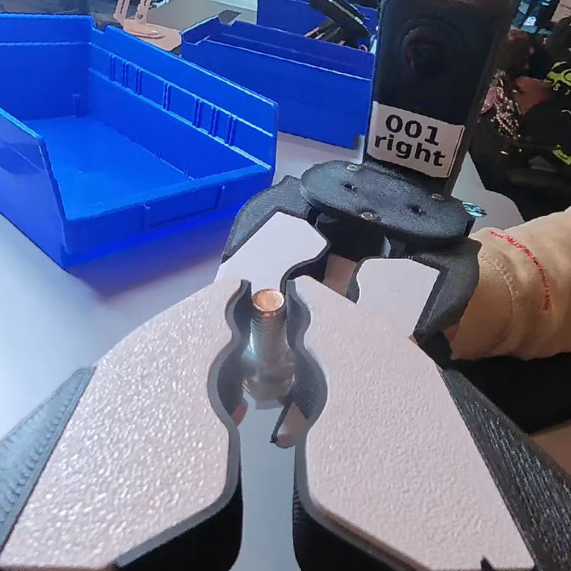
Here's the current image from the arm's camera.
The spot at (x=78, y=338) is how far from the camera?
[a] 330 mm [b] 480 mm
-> [a] 330 mm
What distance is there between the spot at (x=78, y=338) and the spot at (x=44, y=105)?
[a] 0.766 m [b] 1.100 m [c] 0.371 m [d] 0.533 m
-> [c] 0.371 m
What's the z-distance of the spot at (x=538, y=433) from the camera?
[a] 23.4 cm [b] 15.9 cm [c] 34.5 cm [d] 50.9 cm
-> [c] 34.5 cm
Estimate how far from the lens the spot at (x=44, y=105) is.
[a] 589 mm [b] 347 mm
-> [a] 589 mm
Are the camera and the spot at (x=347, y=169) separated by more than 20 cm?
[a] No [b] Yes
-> [b] Yes
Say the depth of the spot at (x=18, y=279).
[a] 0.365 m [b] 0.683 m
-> [a] 0.365 m
